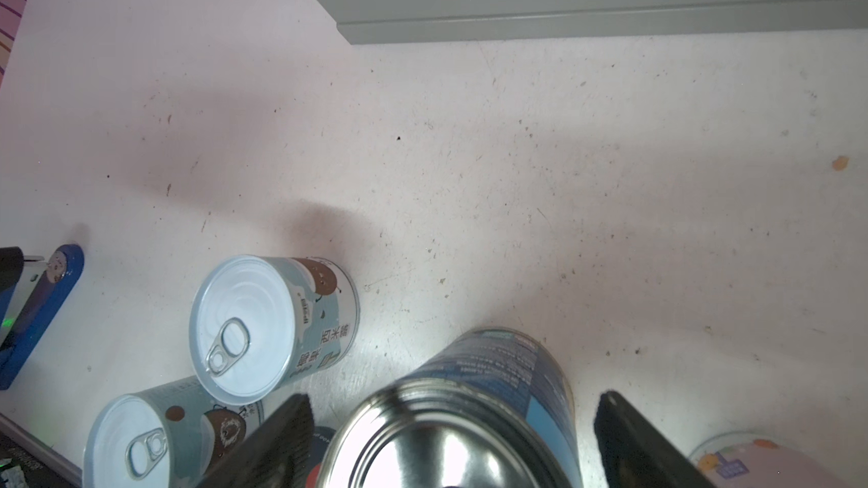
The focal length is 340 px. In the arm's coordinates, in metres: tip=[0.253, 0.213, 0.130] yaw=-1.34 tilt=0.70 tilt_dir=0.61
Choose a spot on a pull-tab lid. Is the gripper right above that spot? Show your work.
Pull-tab lid: at (241, 322)
Where the gripper would land: (460, 398)
Gap right in the image ≈ -0.141 m
Gap up in the image ≈ 0.012 m
Image right, in the arm's axes = (cos(yaw), sin(yaw)) = (cos(-1.34), sin(-1.34)) = (0.229, -0.973)
Image up, in the arm's axes = (-sin(yaw), cos(yaw)) = (0.973, 0.229)
Move = gap right × image right + gap up × image up = -0.141 × (0.229, -0.973) + 0.012 × (0.973, 0.229) = (-0.021, 0.140) m
Target = tip + move = (0.253, 0.213) + (-0.021, 0.140) = (0.232, 0.353) m
Length of the move = √((-0.021)² + 0.140²) = 0.142 m
Lined up (within 0.02 m)? 0.142 ≥ 0.02, so no
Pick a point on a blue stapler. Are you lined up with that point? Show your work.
Blue stapler: at (54, 271)
Where the gripper would land: (460, 398)
Gap right in the image ≈ -0.421 m
Gap up in the image ≈ 0.043 m
Image right, in the arm's axes = (cos(yaw), sin(yaw)) = (cos(-1.34), sin(-1.34)) = (0.229, -0.973)
Image up, in the arm's axes = (-sin(yaw), cos(yaw)) = (0.973, 0.229)
Move = gap right × image right + gap up × image up = -0.421 × (0.229, -0.973) + 0.043 × (0.973, 0.229) = (-0.055, 0.419) m
Target = tip + move = (0.253, 0.213) + (-0.055, 0.419) = (0.198, 0.632) m
Length of the move = √((-0.055)² + 0.419²) = 0.423 m
Lined up (within 0.02 m)? 0.423 ≥ 0.02, so no
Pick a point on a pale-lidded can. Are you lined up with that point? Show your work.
Pale-lidded can: at (275, 310)
Where the gripper would land: (460, 398)
Gap right in the image ≈ -0.118 m
Gap up in the image ≈ 0.018 m
Image right, in the arm's axes = (cos(yaw), sin(yaw)) = (cos(-1.34), sin(-1.34)) = (0.229, -0.973)
Image up, in the arm's axes = (-sin(yaw), cos(yaw)) = (0.973, 0.229)
Move = gap right × image right + gap up × image up = -0.118 × (0.229, -0.973) + 0.018 × (0.973, 0.229) = (-0.010, 0.119) m
Target = tip + move = (0.253, 0.213) + (-0.010, 0.119) = (0.243, 0.332) m
Length of the move = √((-0.010)² + 0.119²) = 0.119 m
Lined up (within 0.02 m)? 0.119 ≥ 0.02, so no
